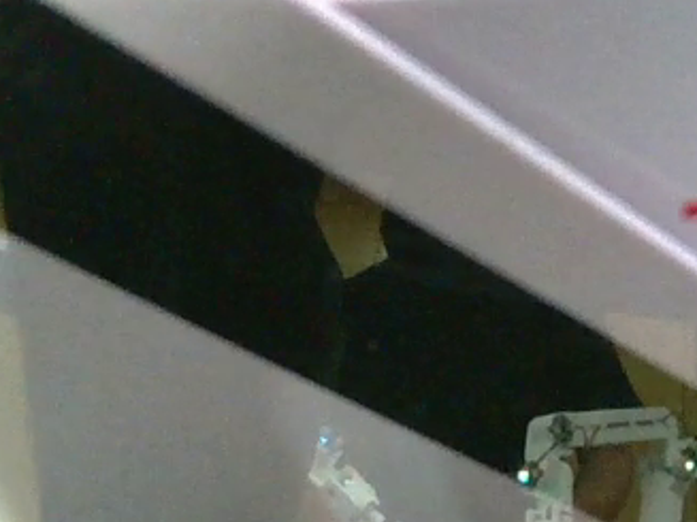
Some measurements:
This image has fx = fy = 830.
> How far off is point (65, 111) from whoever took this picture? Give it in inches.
1.7 inches.
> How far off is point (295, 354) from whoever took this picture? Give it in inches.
2.0 inches.
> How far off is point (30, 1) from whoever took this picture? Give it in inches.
1.5 inches.
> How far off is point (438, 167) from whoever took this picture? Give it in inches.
1.6 inches.
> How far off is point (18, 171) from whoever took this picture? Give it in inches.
1.8 inches.
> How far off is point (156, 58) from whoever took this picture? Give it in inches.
1.6 inches.
